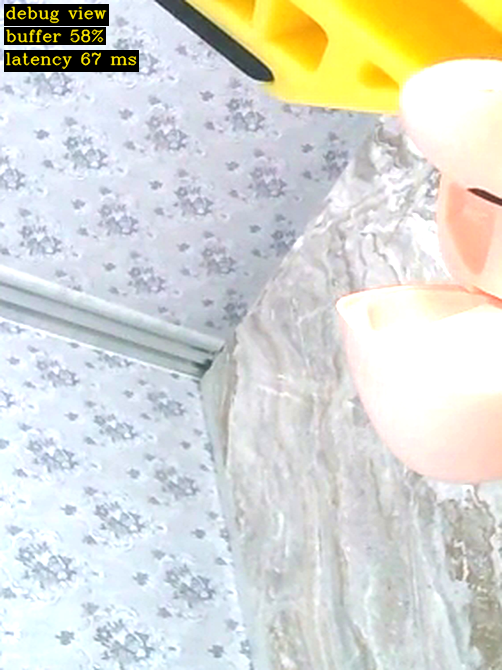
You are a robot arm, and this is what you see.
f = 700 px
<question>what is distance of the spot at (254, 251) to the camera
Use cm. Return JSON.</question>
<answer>{"estimate_cm": 84.6}</answer>
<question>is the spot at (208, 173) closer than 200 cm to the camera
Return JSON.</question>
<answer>{"estimate": true}</answer>
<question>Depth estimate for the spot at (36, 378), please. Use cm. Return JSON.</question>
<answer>{"estimate_cm": 76.0}</answer>
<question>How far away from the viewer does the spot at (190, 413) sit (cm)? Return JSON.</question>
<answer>{"estimate_cm": 84.7}</answer>
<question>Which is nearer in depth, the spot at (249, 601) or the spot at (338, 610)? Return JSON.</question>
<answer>{"estimate": "spot at (338, 610)"}</answer>
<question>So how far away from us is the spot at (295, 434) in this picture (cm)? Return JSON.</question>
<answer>{"estimate_cm": 64.4}</answer>
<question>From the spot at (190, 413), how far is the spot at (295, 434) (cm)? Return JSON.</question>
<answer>{"estimate_cm": 23.1}</answer>
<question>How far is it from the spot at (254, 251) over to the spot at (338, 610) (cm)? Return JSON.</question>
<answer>{"estimate_cm": 44.2}</answer>
